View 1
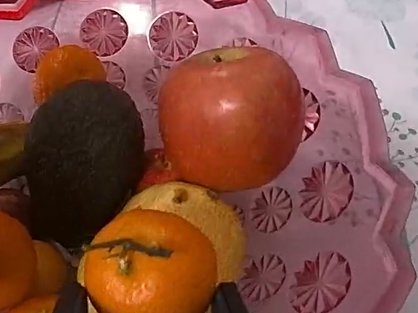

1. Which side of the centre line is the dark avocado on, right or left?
left
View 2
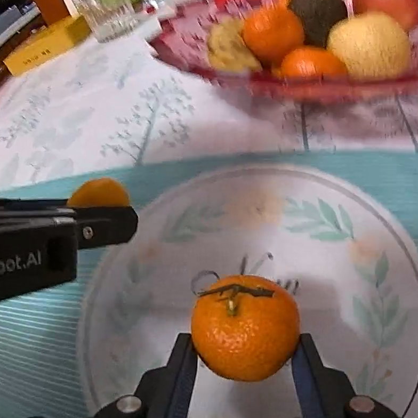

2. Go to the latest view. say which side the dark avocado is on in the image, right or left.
right
